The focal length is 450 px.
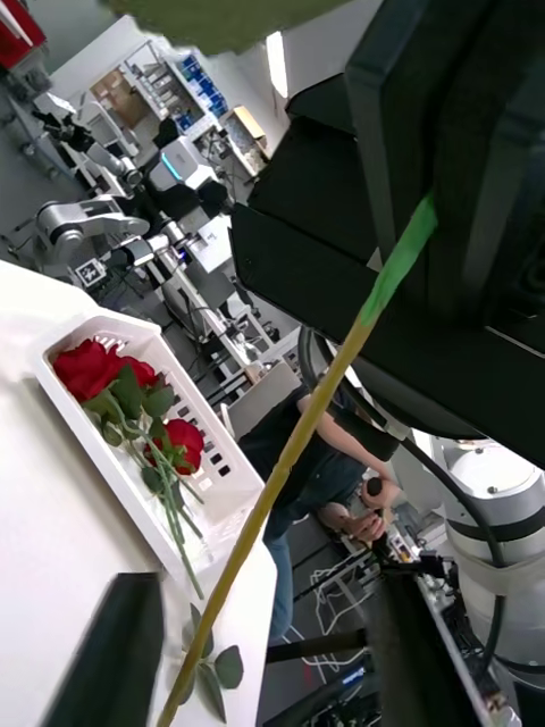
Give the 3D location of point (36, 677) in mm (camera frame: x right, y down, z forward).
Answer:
(-170, 230, 322)

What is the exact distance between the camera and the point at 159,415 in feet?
2.055

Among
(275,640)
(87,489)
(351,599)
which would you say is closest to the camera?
(87,489)

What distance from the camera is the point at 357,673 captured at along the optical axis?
1016 millimetres

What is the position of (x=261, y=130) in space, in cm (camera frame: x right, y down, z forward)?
(-10.0, -282.9, 535.5)

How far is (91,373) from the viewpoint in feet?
1.835

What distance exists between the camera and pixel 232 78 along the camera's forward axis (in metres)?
5.346

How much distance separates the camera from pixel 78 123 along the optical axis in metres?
1.836

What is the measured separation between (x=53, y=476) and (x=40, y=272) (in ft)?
6.078

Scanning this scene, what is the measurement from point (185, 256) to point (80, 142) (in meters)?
1.291

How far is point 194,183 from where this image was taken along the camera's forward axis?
2032 millimetres

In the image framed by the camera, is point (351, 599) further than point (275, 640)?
Yes

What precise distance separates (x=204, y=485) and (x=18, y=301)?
0.418 metres

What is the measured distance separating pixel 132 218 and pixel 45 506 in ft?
5.969

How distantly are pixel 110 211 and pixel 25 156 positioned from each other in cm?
307.7

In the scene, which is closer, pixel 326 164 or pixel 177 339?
pixel 326 164

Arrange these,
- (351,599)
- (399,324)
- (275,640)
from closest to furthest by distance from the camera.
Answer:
(399,324) < (275,640) < (351,599)

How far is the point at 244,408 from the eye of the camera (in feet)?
5.697

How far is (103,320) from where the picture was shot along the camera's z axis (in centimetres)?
60.4

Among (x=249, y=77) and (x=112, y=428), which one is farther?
(x=249, y=77)

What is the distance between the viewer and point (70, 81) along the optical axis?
17.981 ft

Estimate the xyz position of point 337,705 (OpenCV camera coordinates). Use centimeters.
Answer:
(15.0, 75.9, 97.5)

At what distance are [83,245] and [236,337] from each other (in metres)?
1.205
